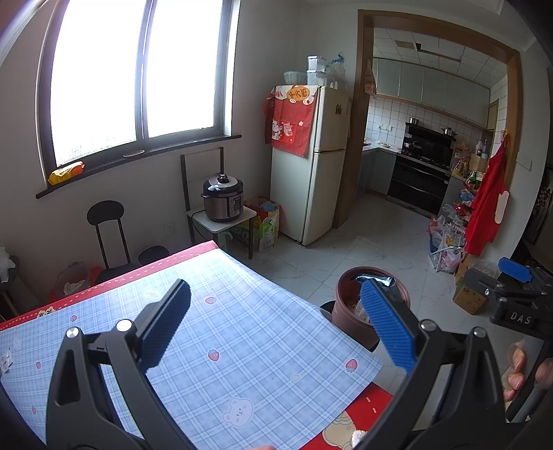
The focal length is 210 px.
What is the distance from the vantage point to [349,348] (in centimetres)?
38.1

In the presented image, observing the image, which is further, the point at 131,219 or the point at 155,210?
the point at 155,210

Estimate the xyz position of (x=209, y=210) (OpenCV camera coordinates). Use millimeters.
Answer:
(-457, -83, 1398)

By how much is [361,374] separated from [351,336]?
0.243 metres

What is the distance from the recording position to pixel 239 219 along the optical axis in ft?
4.855

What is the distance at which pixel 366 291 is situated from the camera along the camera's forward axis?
0.108m

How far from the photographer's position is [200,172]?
5.004 ft

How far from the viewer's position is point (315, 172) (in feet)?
5.230

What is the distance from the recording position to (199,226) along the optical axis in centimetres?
148.4

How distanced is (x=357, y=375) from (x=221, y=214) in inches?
48.48

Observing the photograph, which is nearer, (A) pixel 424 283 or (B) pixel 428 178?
(A) pixel 424 283

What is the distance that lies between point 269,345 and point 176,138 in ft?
4.957

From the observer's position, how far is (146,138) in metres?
1.190

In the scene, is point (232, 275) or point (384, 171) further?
point (384, 171)

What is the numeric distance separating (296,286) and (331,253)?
0.546m

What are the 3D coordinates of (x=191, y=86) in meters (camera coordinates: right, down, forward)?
(-0.652, -1.041, 1.298)

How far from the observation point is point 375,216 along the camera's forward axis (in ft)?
8.629

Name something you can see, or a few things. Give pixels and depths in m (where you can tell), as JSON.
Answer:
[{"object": "small white scrap", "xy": [5, 360]}, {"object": "blue checked tablecloth", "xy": [241, 346], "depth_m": 0.415}]
